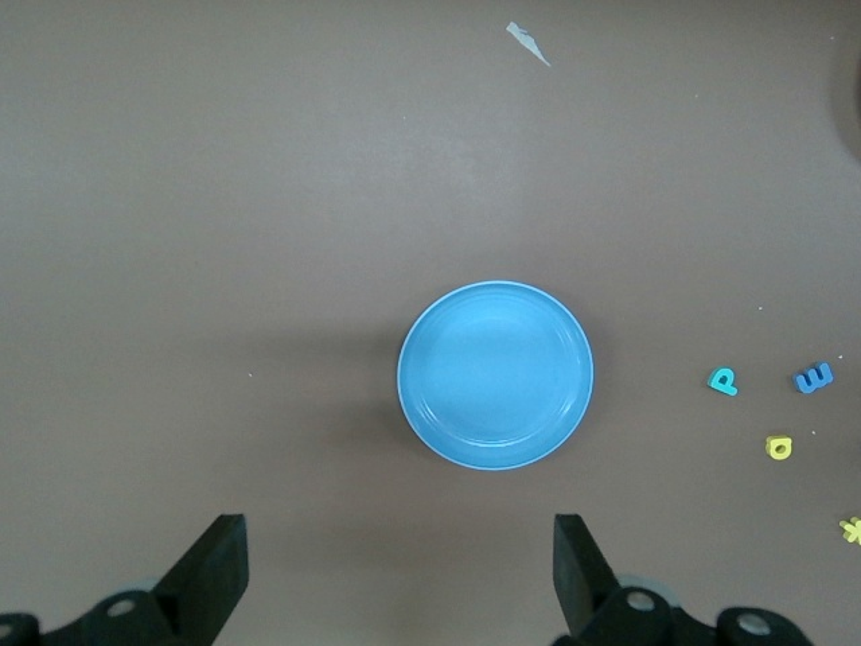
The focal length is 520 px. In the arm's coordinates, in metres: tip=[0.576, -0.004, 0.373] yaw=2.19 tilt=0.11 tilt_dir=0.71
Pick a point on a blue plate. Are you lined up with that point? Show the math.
Blue plate: pixel (495, 374)
Going straight down, the gripper lands at: (420, 320)
Offset right in the picture ≈ 0.076 m
Offset up in the picture ≈ -0.063 m
Picture right, in the arm's axes = (cos(yaw), sin(yaw)) = (cos(2.19), sin(2.19)) = (-0.580, 0.814)
Picture up, in the arm's axes = (-sin(yaw), cos(yaw)) = (-0.814, -0.580)
Move = offset right × picture right + offset up × picture up = 0.076 × (-0.580, 0.814) + (-0.063) × (-0.814, -0.580) = (0.007, 0.098) m
Goal = tip + move = (0.576, -0.004) + (0.007, 0.098) = (0.583, 0.094) m
Length of the move = √(0.007² + 0.098²) = 0.098 m
Lined up (within 0.02 m)? 0.098 ≥ 0.02, so no
